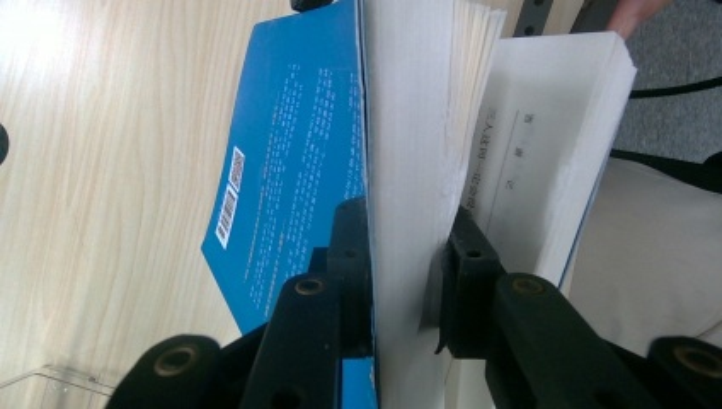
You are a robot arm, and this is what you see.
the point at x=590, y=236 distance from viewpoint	14 inches
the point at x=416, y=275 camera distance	3 inches
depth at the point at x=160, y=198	12 inches
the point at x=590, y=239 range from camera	14 inches
